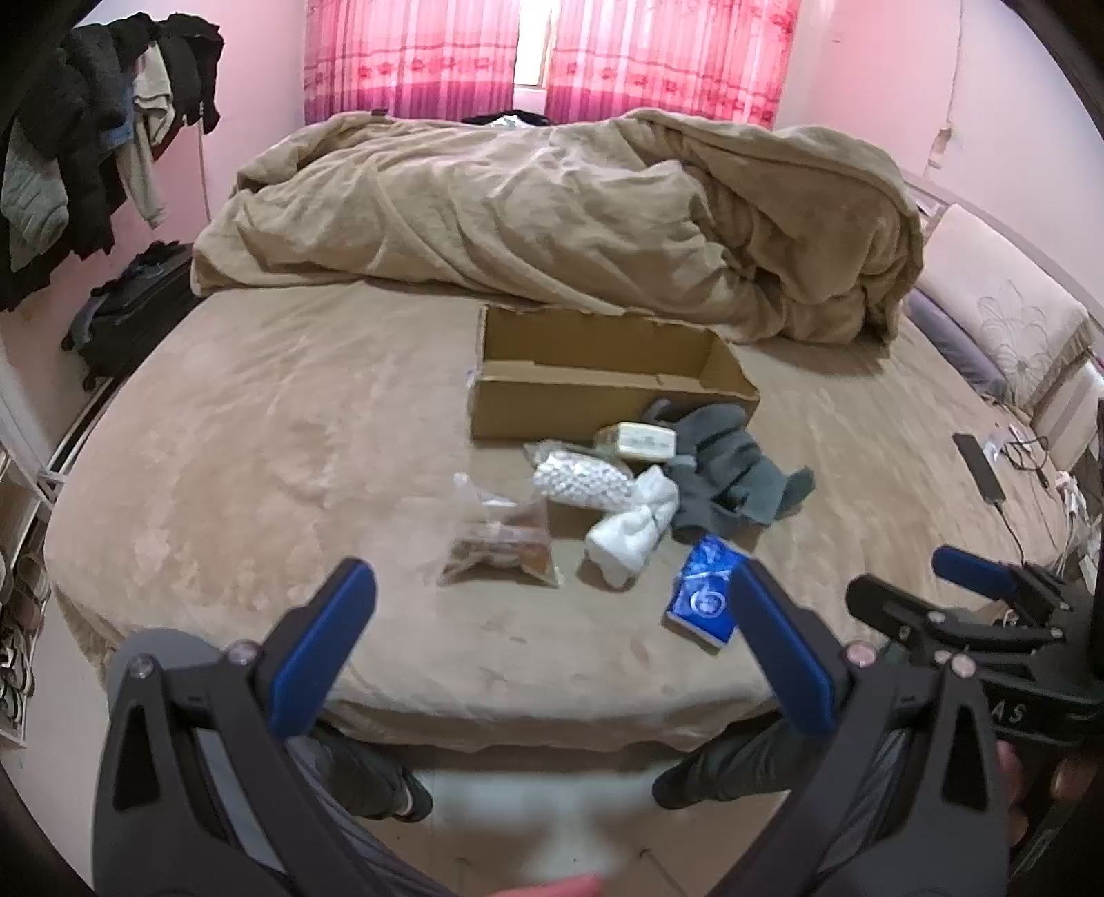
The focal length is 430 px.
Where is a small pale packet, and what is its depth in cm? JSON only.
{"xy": [639, 441], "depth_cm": 30.3}
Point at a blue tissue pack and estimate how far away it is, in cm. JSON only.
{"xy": [704, 594], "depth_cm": 27.5}
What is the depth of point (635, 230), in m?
0.470
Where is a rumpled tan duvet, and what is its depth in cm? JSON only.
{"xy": [553, 208], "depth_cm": 48.3}
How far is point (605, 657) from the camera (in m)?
0.261
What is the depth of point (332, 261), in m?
0.524
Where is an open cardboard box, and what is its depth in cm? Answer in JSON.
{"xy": [608, 397], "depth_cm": 32.8}
